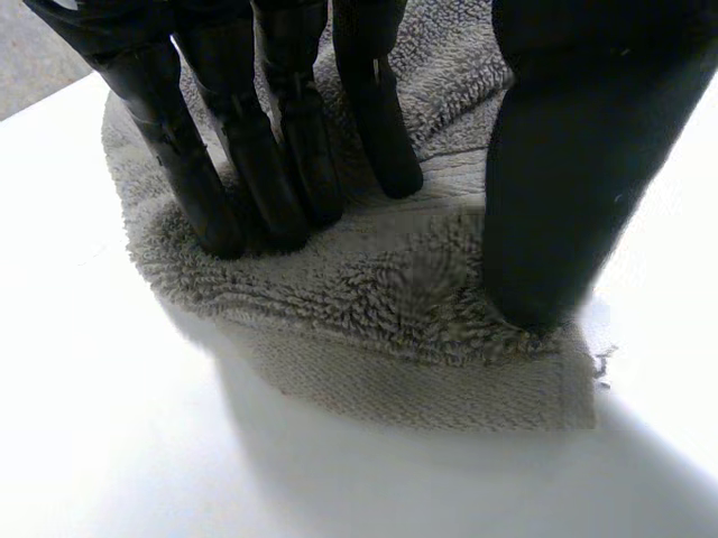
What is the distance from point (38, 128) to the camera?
18.87 inches

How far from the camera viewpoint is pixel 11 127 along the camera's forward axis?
0.541 metres

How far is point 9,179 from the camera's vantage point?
37.0 centimetres

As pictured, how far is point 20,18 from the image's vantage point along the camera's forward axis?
1.876 feet

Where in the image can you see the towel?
(393, 303)

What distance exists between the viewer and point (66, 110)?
0.494 metres

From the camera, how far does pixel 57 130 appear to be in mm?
437

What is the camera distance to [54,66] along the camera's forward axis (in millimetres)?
611
